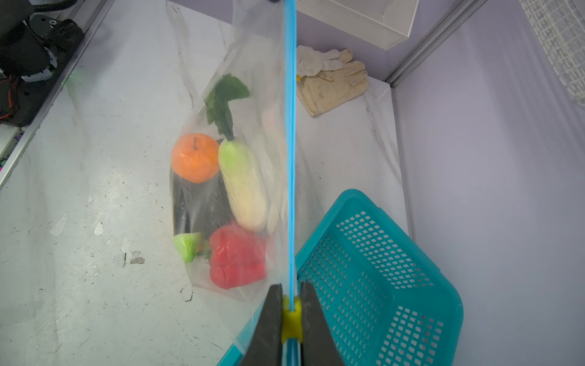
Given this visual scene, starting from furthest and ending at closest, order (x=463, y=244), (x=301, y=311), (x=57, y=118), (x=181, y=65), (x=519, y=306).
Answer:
(x=181, y=65) > (x=463, y=244) > (x=57, y=118) > (x=519, y=306) > (x=301, y=311)

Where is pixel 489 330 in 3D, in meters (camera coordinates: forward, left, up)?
(0.329, -0.322, -0.231)

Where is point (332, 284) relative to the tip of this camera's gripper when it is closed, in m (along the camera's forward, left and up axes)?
(0.284, -0.082, -0.134)

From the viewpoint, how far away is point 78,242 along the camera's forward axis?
0.29 meters

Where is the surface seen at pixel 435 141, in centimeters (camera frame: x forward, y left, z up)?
(48.6, -34.7, 7.8)

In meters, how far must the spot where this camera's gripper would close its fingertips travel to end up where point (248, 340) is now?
0.29

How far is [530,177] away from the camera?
320 mm

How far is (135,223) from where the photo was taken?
315mm

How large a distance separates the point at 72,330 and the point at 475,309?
60.2 centimetres

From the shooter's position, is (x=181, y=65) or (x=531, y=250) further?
(x=181, y=65)

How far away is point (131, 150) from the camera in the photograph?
34.6 centimetres

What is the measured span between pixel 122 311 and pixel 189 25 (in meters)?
0.53

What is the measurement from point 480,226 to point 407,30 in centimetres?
36.1

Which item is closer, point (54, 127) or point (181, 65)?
point (54, 127)

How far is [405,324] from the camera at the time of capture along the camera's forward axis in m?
0.36

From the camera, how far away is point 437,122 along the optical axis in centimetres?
49.1

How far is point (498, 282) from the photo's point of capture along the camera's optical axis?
33.1cm

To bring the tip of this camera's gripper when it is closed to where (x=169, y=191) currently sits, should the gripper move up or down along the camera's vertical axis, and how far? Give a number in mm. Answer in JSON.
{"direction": "up", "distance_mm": 27}

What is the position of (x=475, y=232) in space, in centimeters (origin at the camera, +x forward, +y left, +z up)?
(37.5, -34.1, -9.5)

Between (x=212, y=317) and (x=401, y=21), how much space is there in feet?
1.96

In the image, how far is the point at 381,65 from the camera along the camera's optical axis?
62.0 cm

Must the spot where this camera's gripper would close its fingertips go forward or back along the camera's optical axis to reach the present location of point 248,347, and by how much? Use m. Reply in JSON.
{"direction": "back", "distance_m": 0.034}

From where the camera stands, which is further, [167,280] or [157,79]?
[157,79]

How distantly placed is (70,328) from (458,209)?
2.117ft

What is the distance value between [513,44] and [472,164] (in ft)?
0.70

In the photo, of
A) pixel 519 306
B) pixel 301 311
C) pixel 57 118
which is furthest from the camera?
pixel 57 118

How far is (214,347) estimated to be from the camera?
0.981ft
